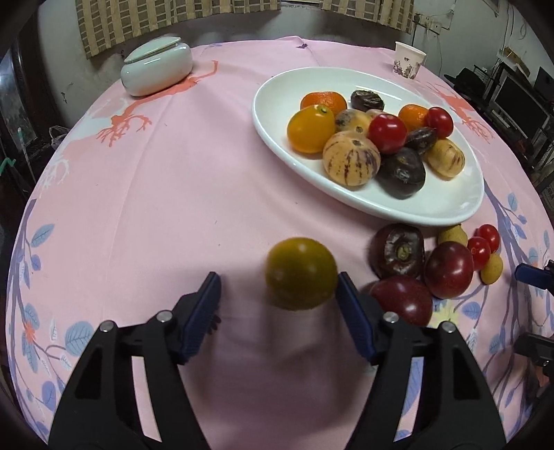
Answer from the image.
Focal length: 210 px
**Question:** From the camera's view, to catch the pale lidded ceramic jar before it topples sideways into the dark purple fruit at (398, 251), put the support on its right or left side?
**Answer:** Right

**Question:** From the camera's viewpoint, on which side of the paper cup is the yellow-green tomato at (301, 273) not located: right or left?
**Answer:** Right

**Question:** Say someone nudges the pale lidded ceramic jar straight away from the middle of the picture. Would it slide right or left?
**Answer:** Left

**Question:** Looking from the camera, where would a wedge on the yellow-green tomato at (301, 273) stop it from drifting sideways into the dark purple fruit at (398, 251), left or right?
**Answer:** Right

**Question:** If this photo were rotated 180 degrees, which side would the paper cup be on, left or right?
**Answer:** Left

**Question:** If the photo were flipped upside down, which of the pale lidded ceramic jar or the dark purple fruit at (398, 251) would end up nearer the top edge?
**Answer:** The dark purple fruit

